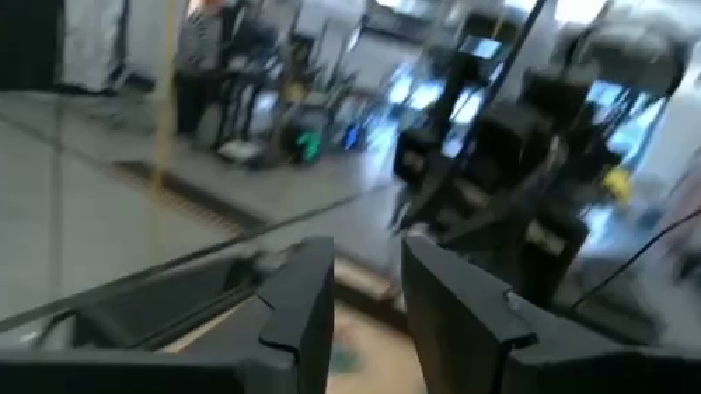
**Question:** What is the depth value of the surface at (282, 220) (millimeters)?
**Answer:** approximately 3455 mm

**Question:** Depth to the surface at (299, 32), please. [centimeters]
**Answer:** approximately 469.4 cm

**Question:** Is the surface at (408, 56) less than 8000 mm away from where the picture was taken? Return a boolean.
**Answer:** true

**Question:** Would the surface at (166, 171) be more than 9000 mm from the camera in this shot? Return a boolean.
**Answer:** false

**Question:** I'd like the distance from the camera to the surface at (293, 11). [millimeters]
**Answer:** approximately 4616 mm

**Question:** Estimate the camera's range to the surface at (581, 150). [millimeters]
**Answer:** approximately 414 mm

